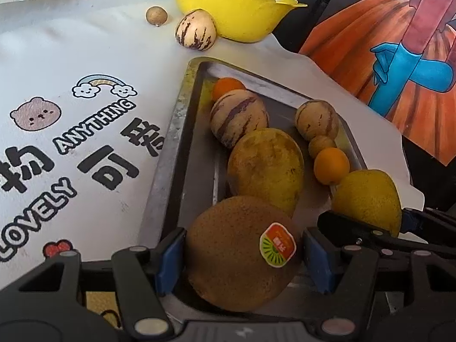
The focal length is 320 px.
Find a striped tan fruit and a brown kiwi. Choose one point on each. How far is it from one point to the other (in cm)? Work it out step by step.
Striped tan fruit: at (238, 114), depth ≈ 24.7 cm
Brown kiwi: at (228, 271), depth ≈ 12.5 cm
Offset in the image plane ≈ 8.0 cm
Depth offset = 24.7 - 12.5 = 12.2 cm
Straight-line distance = √(offset in the image plane² + depth offset²) = √(8.0² + 12.2²) = 14.6 cm
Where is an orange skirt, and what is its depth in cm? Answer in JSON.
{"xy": [440, 122], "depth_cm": 81.6}
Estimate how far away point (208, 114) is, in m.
0.289
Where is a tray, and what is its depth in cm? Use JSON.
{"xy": [190, 180], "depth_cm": 21.7}
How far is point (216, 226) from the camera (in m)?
0.133
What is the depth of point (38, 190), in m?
0.151
